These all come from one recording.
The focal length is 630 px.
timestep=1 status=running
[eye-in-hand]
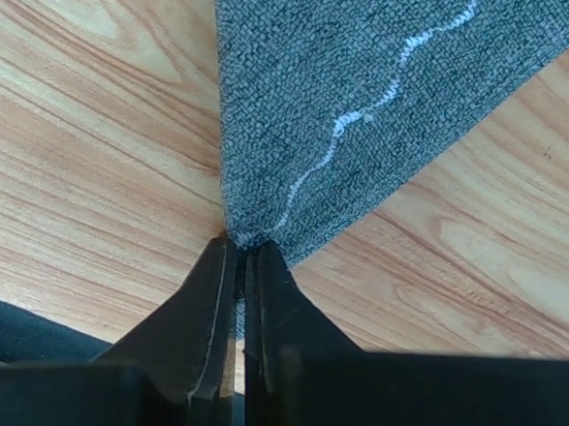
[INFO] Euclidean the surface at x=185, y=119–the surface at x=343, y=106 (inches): 1.3
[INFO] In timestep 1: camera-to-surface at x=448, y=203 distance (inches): 6.1
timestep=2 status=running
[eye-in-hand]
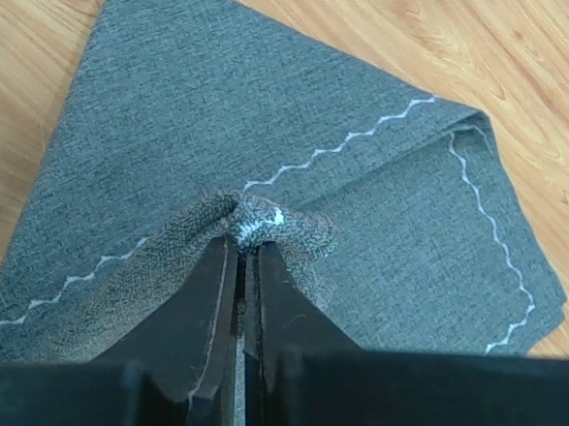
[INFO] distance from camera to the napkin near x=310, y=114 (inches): 14.4
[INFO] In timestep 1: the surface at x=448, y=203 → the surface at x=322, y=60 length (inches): 2.1
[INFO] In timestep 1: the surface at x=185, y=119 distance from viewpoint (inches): 5.1
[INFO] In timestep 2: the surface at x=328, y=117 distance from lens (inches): 14.6
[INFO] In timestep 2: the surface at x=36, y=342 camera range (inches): 10.9
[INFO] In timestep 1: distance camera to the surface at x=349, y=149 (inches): 5.3
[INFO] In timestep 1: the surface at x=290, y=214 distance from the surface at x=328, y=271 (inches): 1.1
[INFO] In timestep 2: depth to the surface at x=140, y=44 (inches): 12.6
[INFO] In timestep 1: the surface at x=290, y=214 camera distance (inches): 5.5
